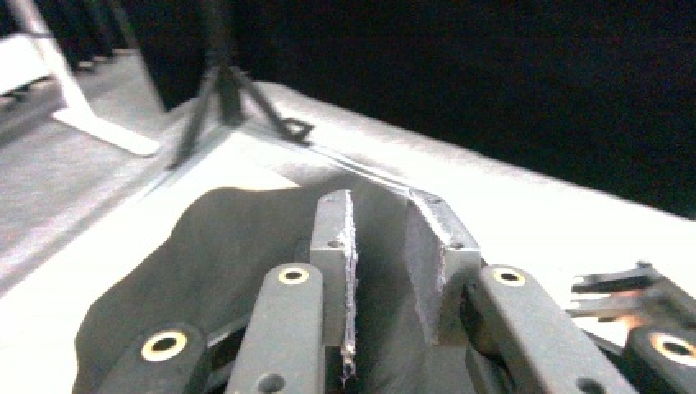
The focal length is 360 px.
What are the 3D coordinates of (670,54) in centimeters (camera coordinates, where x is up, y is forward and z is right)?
(36.4, 90.7, 82.5)

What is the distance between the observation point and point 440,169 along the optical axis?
1.306 m

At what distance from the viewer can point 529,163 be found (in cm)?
128.0

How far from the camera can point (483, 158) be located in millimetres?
1360

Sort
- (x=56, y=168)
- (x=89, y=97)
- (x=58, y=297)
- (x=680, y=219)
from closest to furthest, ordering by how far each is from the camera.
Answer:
(x=58, y=297) < (x=680, y=219) < (x=56, y=168) < (x=89, y=97)

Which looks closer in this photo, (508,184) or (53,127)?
(508,184)

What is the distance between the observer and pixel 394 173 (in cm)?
128.3

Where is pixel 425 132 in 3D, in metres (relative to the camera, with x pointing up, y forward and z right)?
(0.257, 1.403, 0.306)

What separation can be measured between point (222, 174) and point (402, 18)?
2.740 ft

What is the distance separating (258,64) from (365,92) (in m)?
0.526

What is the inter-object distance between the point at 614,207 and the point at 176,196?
1.541 meters

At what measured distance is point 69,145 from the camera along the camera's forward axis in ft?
4.731

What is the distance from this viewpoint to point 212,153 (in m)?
1.403

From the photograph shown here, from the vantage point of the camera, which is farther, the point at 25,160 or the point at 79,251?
the point at 25,160

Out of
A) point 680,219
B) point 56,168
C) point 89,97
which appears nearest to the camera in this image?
point 680,219

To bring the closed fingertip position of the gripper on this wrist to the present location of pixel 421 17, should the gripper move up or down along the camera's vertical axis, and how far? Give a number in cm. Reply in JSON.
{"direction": "up", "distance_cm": 58.1}

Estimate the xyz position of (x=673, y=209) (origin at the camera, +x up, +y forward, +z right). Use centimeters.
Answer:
(-3.9, 115.9, 106.7)

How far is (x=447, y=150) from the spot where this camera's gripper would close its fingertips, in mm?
1341

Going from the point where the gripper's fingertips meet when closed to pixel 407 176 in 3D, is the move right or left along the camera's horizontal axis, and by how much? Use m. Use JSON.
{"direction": "right", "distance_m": 0.203}

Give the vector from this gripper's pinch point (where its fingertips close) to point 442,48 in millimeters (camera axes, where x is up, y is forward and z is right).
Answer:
(494, 1046, 298)

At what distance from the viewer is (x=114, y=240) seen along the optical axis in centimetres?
113.4

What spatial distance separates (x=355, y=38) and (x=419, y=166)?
519mm

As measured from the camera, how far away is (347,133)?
1422 mm

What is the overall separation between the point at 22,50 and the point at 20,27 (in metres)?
0.081

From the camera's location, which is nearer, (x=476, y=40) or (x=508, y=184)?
(x=476, y=40)

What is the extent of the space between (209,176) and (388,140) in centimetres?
69.3

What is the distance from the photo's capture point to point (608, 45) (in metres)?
0.950
